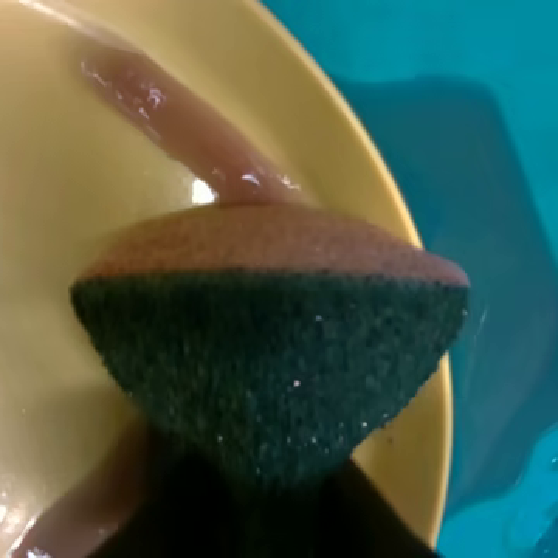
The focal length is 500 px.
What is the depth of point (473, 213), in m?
0.108
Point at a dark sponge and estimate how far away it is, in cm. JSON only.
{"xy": [268, 361], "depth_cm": 6.4}
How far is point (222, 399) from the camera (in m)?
0.066
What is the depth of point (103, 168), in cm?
8.2
